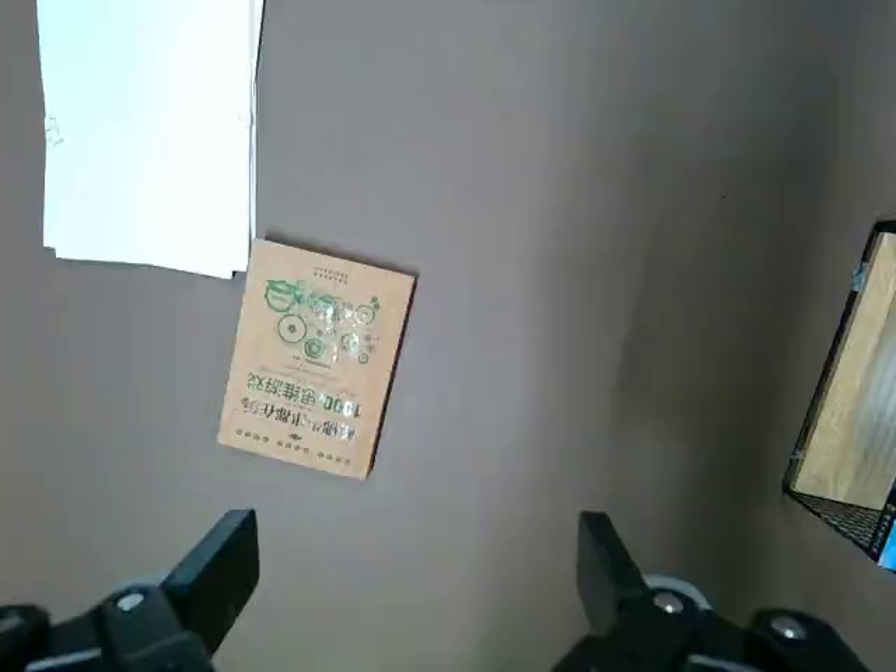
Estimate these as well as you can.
range to the book at column 322, row 315 = 57.0cm.
jaw alignment to the book at column 322, row 315 = Left by 13.3cm; up by 2.7cm.
